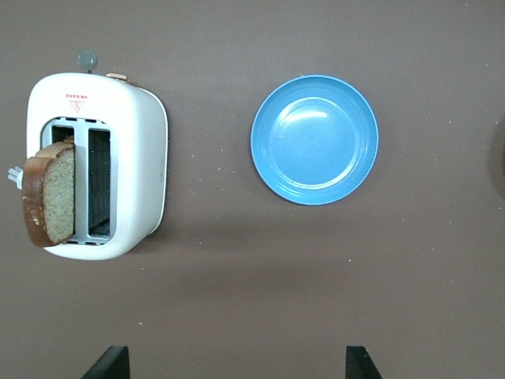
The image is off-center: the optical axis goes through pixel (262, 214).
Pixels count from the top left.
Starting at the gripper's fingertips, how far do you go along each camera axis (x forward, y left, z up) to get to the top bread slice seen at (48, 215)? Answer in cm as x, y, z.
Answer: (21.5, 21.1, 6.2)
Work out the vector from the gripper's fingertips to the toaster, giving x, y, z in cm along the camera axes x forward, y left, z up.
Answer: (25.7, 15.7, 16.8)
